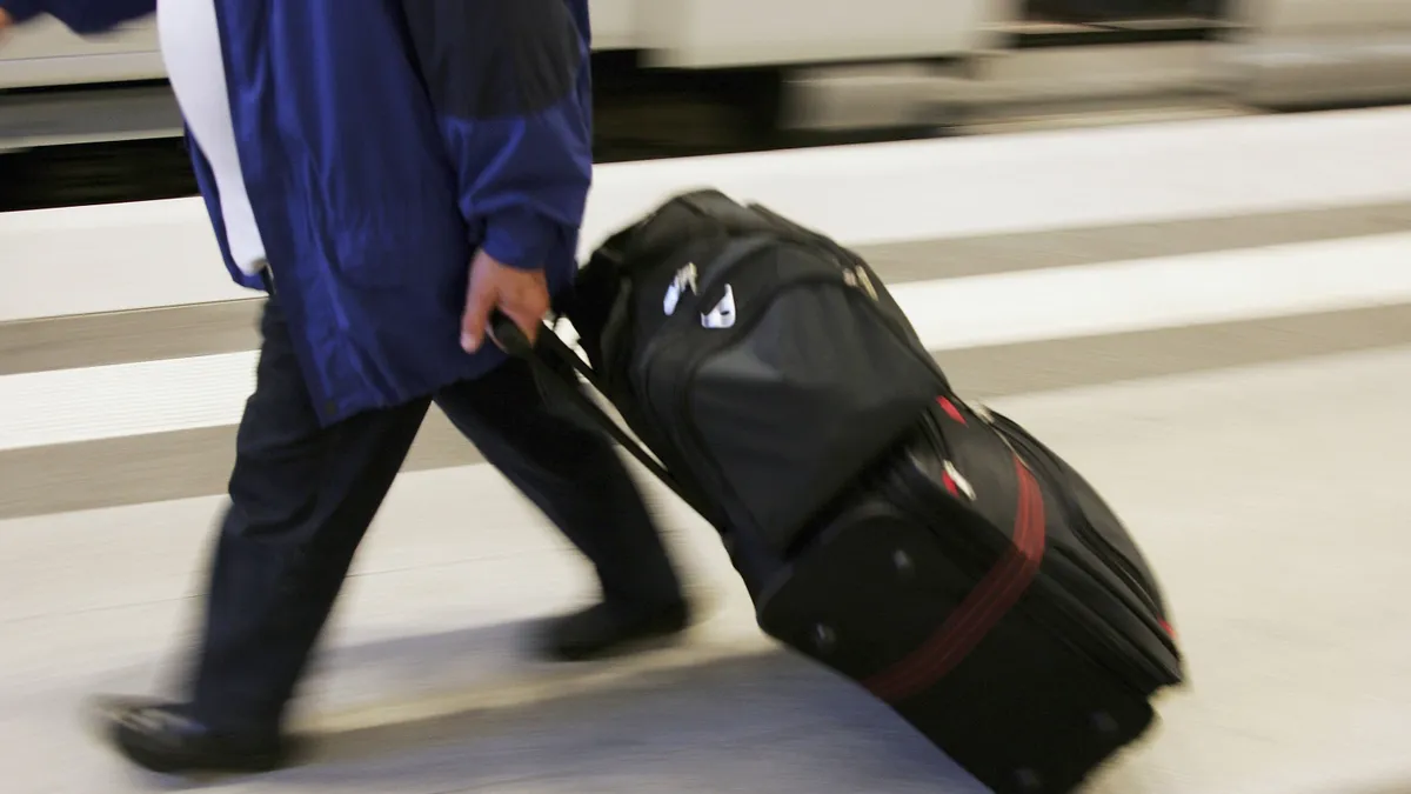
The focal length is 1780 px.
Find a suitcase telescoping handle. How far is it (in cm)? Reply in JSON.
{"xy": [577, 394], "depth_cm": 263.5}
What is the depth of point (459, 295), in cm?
249.9
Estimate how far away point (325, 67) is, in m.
2.302
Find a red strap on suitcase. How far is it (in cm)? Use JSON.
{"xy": [975, 602], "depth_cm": 251.4}
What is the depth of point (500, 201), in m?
2.345
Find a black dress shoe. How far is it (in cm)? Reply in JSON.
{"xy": [186, 740], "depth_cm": 267.6}
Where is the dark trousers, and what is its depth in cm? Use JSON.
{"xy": [341, 498], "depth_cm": 259.7}
